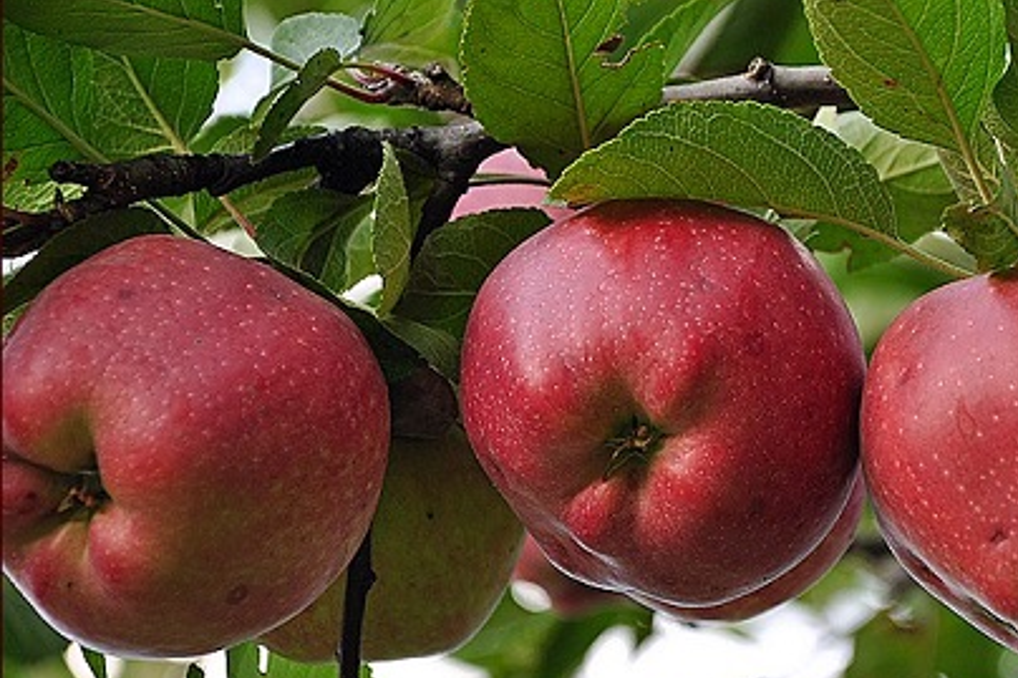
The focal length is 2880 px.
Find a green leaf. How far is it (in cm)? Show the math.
Position in the image: (734, 165)
Edges: (583, 155), (880, 182)
Size in pixels = √((880 - 583)² + (182 - 155)²) = 298 px
Real size ≈ 5.3 cm
Distance = focal length · real size / size in pixels = 2880 · 5.3 / 298 = 51.2 cm
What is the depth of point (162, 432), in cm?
48.2
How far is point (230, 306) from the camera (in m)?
0.502
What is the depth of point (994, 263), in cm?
51.1
